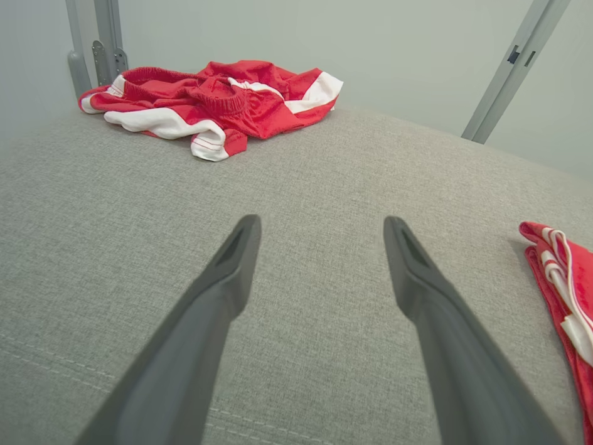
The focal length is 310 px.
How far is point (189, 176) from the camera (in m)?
0.269
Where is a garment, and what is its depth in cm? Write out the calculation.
Location: (245, 98)
Opposite edges: (104, 116), (333, 106)
Size in the image = √((333 - 104)² + (116 - 106)²) = 229 px
Actual size ≈ 26.1 cm
Distance from the camera = focal length · actual size / size in the image = 310 · 26.1 / 229 = 35.3 cm
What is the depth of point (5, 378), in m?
0.161
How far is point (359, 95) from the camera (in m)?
0.798
